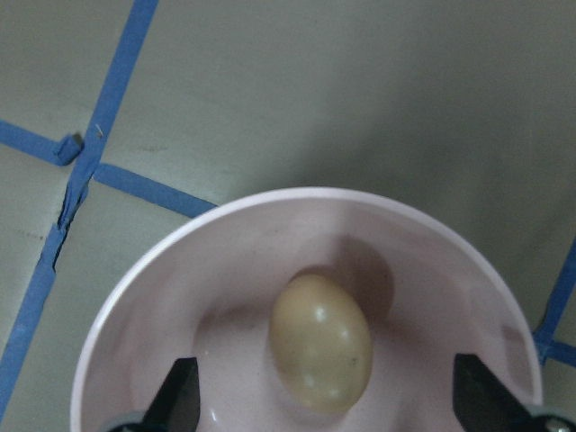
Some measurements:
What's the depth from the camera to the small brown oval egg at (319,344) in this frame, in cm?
16.6 cm
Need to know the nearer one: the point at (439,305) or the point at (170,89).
The point at (439,305)
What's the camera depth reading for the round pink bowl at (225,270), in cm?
18.0 cm
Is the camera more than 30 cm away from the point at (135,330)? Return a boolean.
False
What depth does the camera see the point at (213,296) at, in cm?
18.4 cm
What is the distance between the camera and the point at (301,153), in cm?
19.6 cm
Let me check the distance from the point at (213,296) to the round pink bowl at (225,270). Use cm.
1.4 cm
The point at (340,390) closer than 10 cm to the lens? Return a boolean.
False
